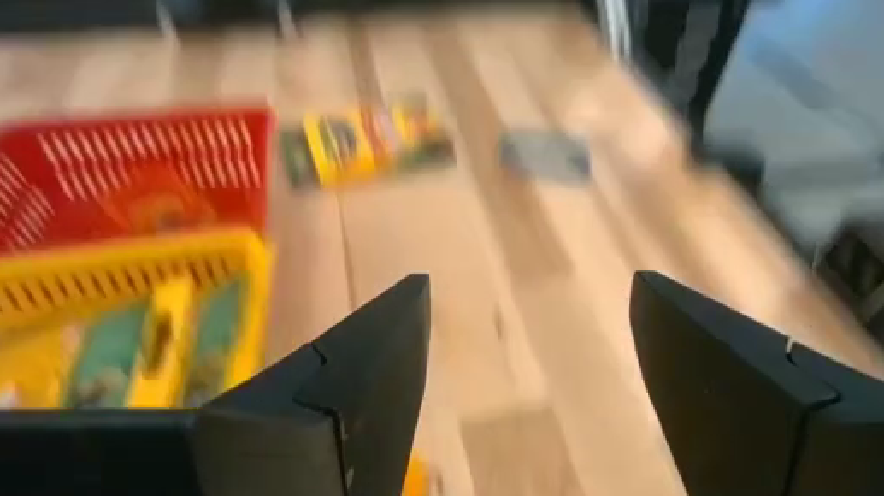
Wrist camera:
**Question:** Which side of the fingers is the loose crayon box located at (366,144) on, and how far over? No need to be exact. Reply in plain English.
**Answer:** For the fingers to line up with the loose crayon box located at (366,144), the hand should shift 0.10 meters left.

**Question:** Is the gripper going to be short of the loose crayon box located at (366,144) even after moving 0.53 meters in the direction it points? True or false?
**Answer:** False.

